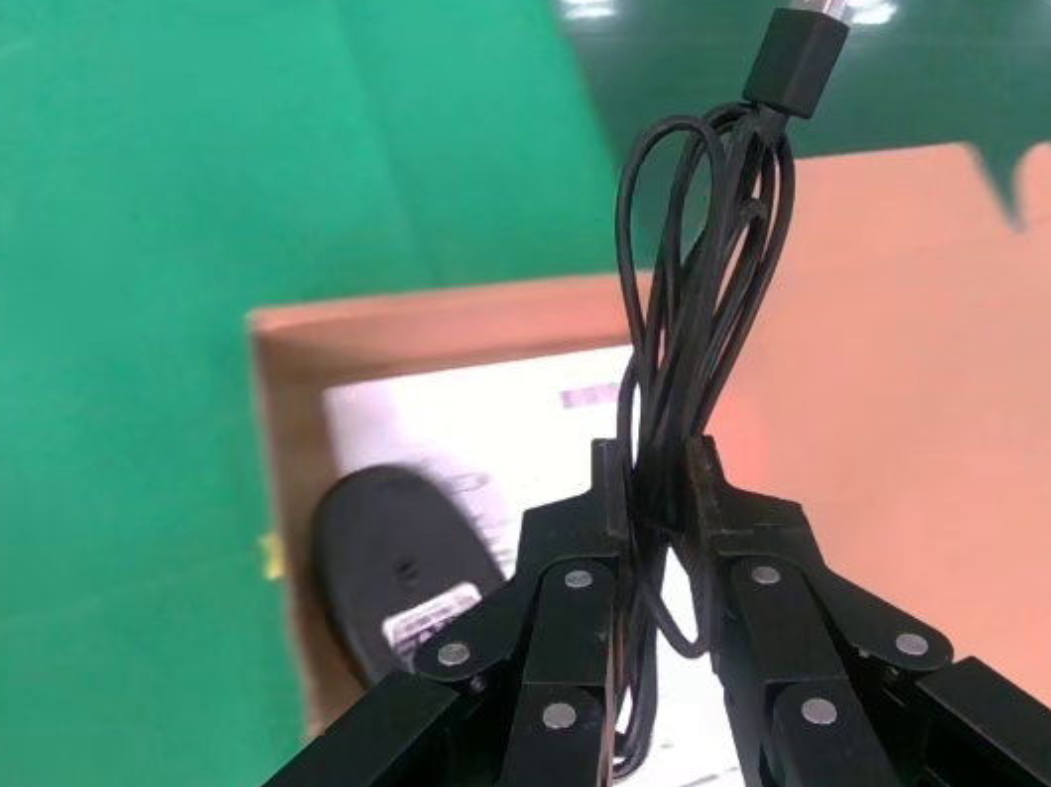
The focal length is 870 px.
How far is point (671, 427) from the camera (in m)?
0.151
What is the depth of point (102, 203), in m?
0.340
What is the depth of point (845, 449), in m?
0.353
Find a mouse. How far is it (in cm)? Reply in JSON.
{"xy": [389, 560], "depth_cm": 30.1}
